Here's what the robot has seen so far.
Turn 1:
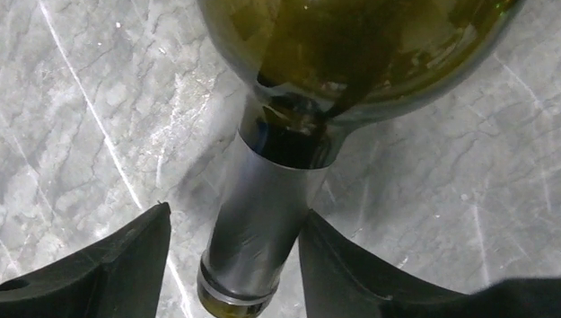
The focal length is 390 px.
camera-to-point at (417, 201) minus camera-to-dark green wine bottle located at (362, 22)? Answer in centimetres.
~6.4 centimeters

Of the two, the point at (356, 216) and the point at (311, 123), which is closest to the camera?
The point at (311, 123)

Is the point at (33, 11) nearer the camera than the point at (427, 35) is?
No

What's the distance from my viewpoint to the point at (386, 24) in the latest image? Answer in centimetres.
~8.7 centimeters

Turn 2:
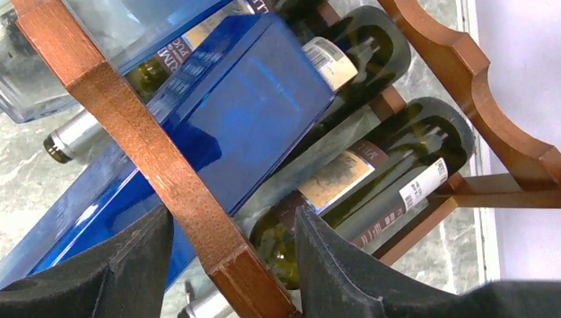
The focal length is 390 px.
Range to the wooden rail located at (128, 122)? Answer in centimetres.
~12.6 centimeters

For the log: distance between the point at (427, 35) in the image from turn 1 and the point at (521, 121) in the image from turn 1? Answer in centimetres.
~7.1 centimeters

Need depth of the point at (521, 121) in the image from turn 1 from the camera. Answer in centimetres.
~13.9 centimeters

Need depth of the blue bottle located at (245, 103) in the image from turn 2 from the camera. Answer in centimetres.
~19.5 centimeters

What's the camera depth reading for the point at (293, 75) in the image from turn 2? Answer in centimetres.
~20.3 centimeters

